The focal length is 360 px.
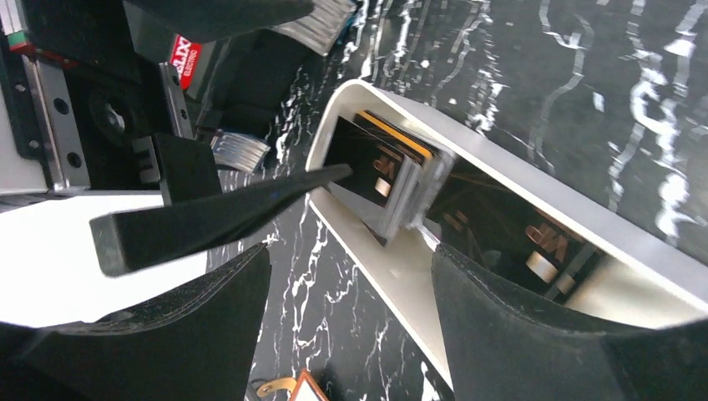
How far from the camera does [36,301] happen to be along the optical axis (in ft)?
1.91

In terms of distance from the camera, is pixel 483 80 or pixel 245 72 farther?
pixel 245 72

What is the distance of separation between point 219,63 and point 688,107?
1.301 ft

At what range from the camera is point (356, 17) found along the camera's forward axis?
385 mm

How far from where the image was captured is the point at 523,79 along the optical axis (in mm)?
239

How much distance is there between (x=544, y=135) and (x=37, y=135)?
9.94 inches

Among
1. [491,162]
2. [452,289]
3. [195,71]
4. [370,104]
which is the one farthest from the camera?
[195,71]

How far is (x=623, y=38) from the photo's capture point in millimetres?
196

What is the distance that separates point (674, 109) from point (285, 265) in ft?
1.34

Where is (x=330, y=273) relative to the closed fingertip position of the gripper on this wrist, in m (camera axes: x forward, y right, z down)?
(0.248, -0.025, 0.057)

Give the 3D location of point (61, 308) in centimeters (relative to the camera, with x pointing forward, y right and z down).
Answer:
(60.3, -49.4, 17.6)

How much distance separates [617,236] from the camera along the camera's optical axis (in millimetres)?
152

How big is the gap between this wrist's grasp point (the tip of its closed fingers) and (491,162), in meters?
0.09

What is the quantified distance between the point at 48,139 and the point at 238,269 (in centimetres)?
8.7

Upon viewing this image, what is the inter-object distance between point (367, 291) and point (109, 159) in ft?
0.81

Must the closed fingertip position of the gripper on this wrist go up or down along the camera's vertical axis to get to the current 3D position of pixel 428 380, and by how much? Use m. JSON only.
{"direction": "down", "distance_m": 0.120}

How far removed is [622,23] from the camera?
19.6 centimetres

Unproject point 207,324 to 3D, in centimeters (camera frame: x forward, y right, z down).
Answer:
(8.5, -3.5, 2.8)

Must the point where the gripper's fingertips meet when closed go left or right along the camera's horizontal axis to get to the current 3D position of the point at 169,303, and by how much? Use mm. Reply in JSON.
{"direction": "left", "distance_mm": 41}

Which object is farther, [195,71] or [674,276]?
[195,71]

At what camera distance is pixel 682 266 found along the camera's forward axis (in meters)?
0.15

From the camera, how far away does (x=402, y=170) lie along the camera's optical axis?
0.22m

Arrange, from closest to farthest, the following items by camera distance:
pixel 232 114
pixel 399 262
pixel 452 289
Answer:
pixel 452 289 → pixel 399 262 → pixel 232 114

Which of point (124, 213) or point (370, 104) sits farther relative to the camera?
point (370, 104)

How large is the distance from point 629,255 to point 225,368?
0.14 meters

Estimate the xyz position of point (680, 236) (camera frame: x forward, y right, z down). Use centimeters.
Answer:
(17.3, 15.7, 1.5)

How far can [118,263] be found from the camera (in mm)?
119
